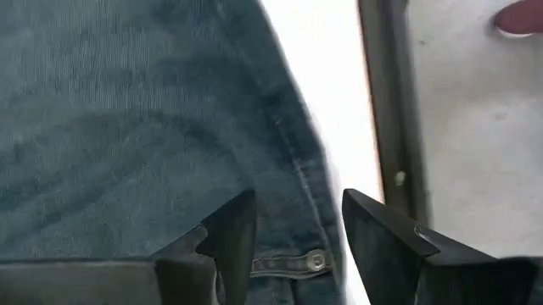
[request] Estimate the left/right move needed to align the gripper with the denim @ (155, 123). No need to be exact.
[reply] 7 centimeters left or so.
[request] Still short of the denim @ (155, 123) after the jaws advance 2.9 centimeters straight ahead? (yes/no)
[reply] Yes
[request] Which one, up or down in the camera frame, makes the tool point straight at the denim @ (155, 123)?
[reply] I'd say up.
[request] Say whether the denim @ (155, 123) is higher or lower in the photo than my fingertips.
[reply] In the photo, the denim @ (155, 123) appears higher than the fingertips.
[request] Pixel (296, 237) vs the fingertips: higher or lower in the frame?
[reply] In the frame, pixel (296, 237) appears lower than the fingertips.
